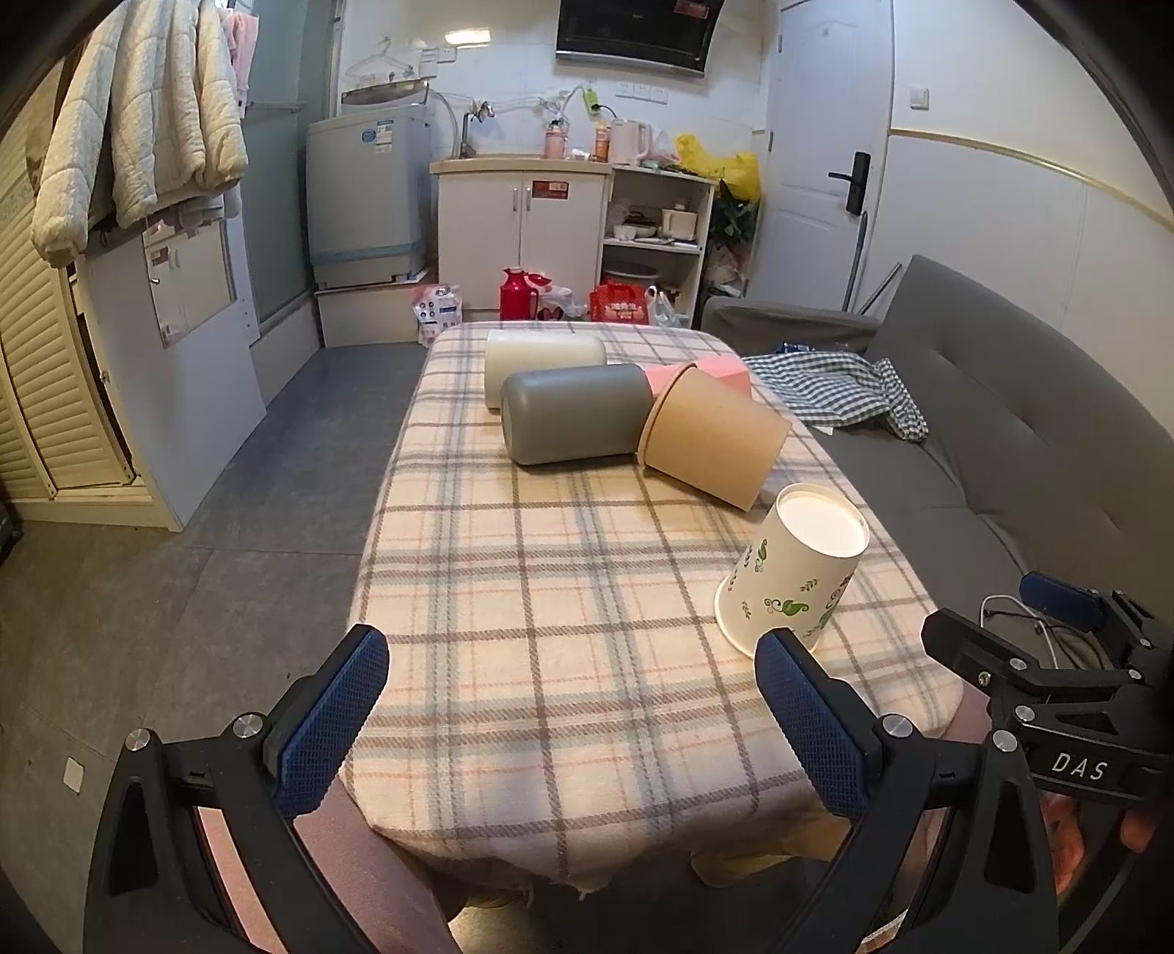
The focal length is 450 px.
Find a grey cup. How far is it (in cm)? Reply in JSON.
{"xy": [560, 412], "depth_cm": 30.4}
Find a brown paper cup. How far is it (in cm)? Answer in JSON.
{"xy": [706, 435], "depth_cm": 28.5}
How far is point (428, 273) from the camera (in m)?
1.765
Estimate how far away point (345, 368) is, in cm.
160.5
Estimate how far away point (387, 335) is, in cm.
178.7
